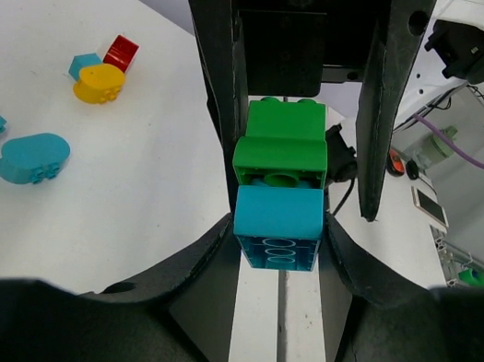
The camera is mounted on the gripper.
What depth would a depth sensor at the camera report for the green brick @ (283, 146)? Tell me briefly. Its depth is about 13.0 cm.
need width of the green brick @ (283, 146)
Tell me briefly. It's about 3.1 cm across.
